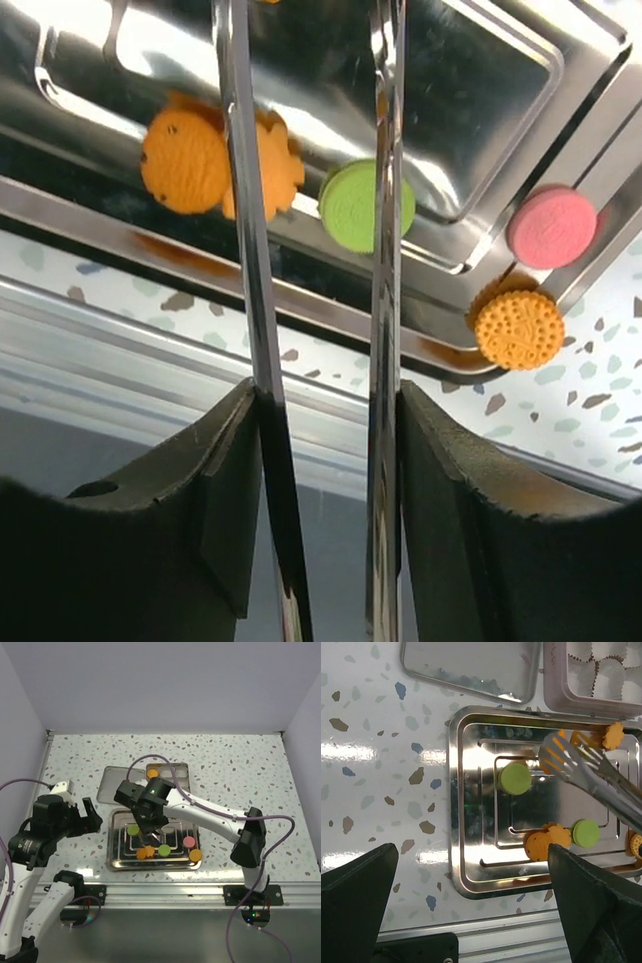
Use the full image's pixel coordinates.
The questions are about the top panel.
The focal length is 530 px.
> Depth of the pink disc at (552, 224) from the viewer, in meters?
0.266 m
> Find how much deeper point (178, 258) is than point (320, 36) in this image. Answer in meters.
0.050 m
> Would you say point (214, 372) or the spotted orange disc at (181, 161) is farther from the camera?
Point (214, 372)
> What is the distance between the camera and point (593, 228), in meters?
0.267 m
